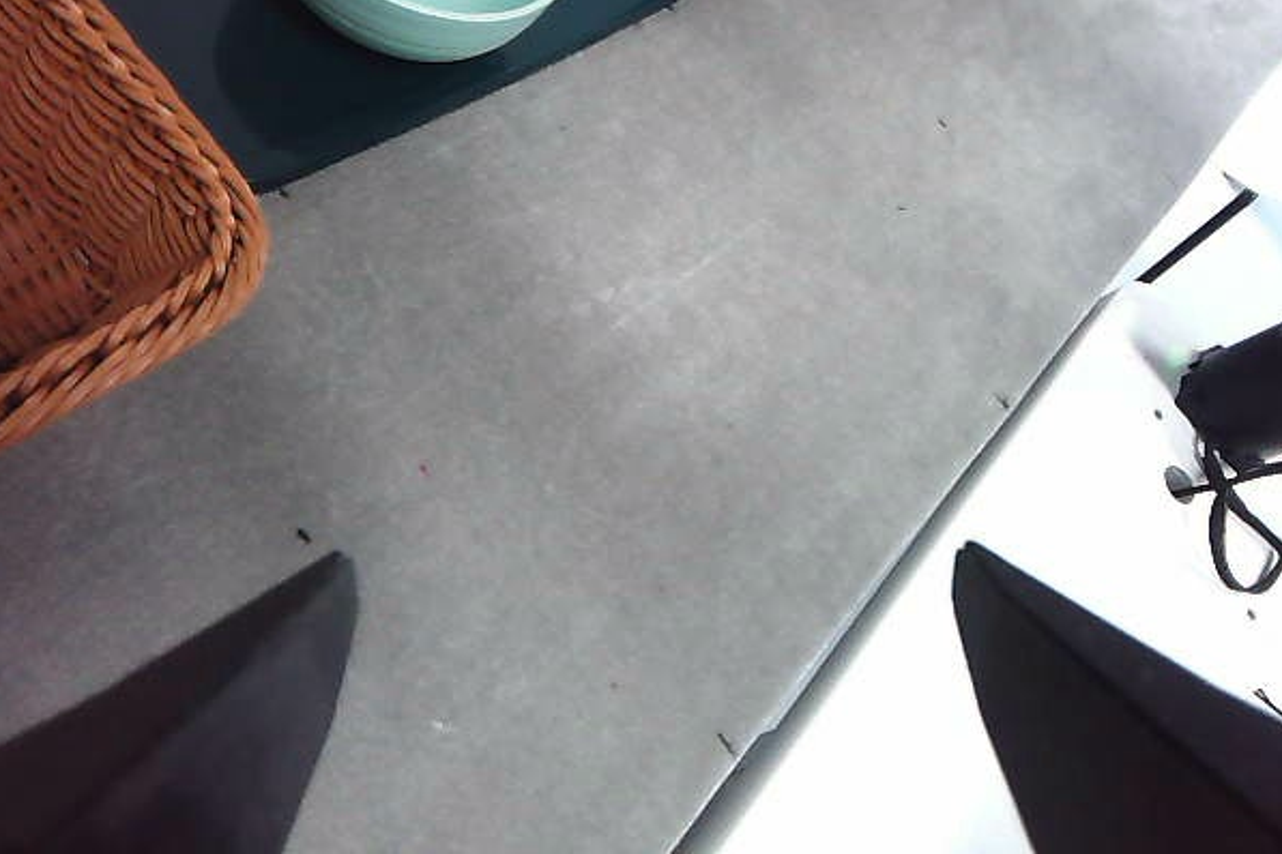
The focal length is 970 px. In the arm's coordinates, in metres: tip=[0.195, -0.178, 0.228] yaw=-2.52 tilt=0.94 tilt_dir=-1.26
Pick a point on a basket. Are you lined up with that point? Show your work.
Basket: pixel (110, 232)
Where the gripper would land, going straight down: (394, 762)
Error right in the picture ≈ -0.107 m
Error up in the picture ≈ 0.138 m
Picture right, in the arm's axes = (cos(yaw), sin(yaw)) = (cos(-2.52), sin(-2.52)) = (-0.813, -0.582)
Picture up, in the arm's axes = (-sin(yaw), cos(yaw)) = (0.582, -0.813)
Move = error right × picture right + error up × picture up = -0.107 × (-0.813, -0.582) + 0.138 × (0.582, -0.813) = (0.167, -0.050) m
New position = tip + move = (0.195, -0.178) + (0.167, -0.050) = (0.362, -0.228) m
Distance to move = √(0.167² + (-0.050)²) = 0.174 m
Lined up (within 0.02 m)? 0.174 ≥ 0.02, so no
